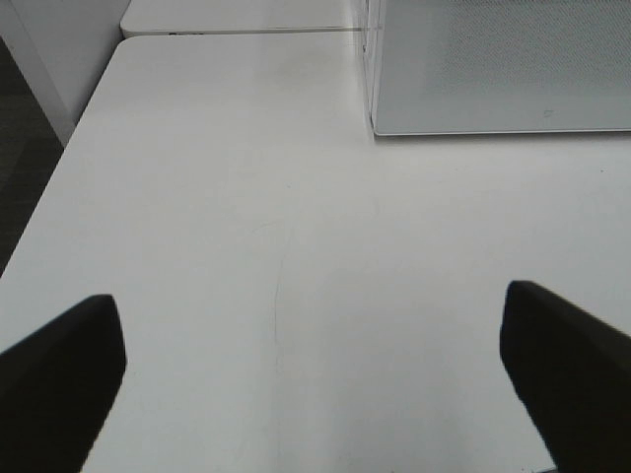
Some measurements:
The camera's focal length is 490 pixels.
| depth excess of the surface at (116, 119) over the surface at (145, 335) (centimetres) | 19 |
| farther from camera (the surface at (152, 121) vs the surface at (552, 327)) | surface at (152, 121) |
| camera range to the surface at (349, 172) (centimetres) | 51 |
